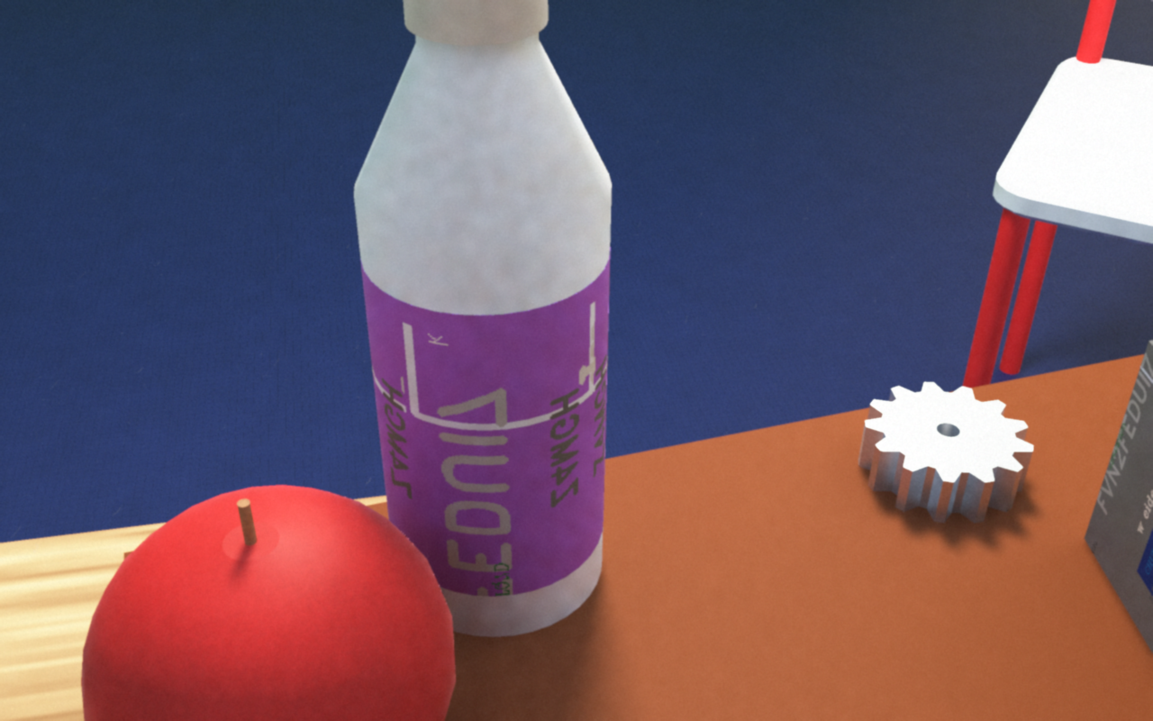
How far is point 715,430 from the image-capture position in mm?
1630

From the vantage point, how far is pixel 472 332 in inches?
10.51

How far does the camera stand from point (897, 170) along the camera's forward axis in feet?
7.472

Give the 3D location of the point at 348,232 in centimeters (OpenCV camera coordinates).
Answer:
(-38.6, -21.6, 206.8)

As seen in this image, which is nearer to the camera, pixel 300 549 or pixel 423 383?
pixel 300 549

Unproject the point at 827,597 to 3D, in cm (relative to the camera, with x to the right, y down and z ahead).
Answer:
(6.9, 6.5, 33.4)

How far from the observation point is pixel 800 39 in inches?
111.99

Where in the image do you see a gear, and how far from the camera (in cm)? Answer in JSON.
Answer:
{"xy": [945, 452], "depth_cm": 36.1}

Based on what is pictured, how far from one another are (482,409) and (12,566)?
15.8cm

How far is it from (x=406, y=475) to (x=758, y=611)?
0.103 meters

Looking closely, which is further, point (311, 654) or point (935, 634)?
point (935, 634)

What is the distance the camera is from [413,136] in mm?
256

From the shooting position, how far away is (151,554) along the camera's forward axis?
0.819 ft

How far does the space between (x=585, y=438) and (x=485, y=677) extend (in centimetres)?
6.7

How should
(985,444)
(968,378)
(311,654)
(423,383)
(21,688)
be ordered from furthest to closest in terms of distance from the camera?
(968,378), (985,444), (21,688), (423,383), (311,654)

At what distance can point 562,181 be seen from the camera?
26.0 cm

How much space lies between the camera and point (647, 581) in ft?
1.111

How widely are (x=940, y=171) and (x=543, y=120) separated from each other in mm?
2153
